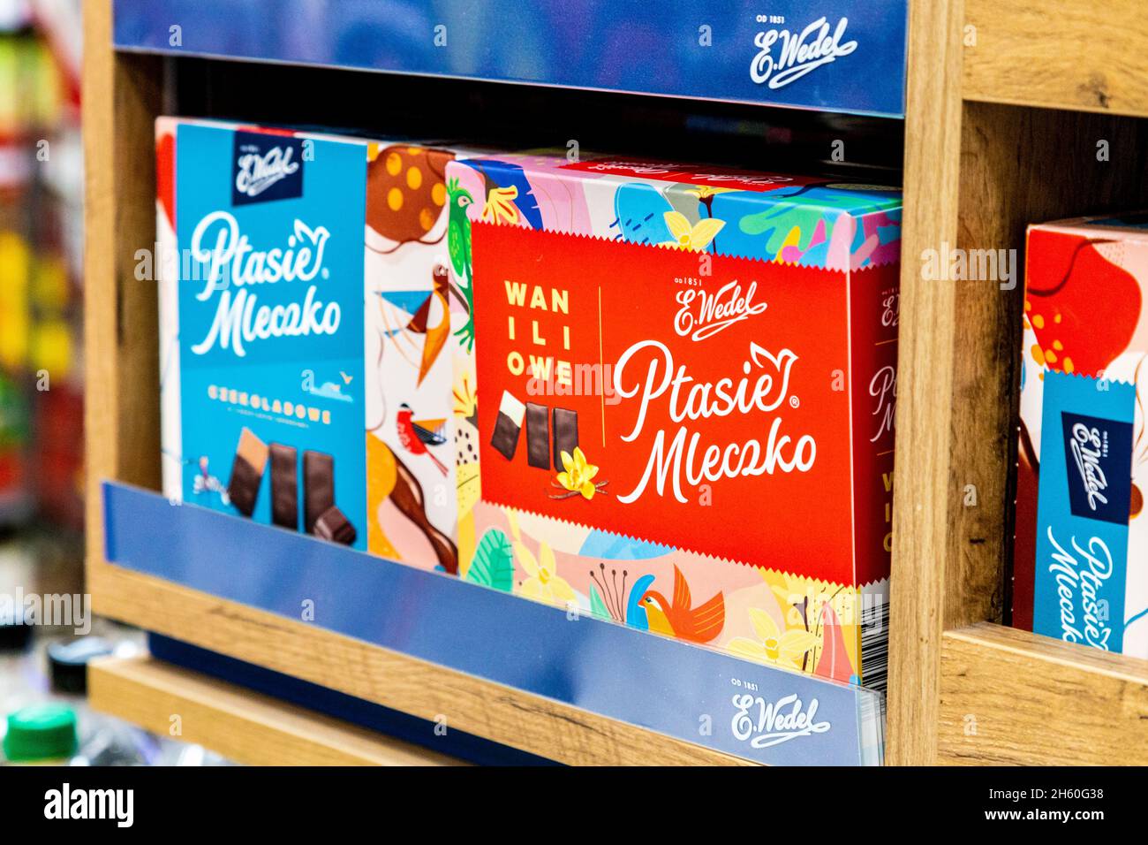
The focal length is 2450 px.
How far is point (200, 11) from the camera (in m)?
1.170
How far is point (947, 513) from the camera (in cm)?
92.2
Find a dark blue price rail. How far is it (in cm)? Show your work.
Position in the image: (500, 638)
Endpoints: (109, 523), (879, 748)
Size in pixels = √((879 - 109)² + (748 - 523)²) = 802 px
Real size ≈ 35.0 cm
Depth = focal length · real size / size in pixels = 2450 · 35.0 / 802 = 106.9 cm
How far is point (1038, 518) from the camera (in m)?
0.929
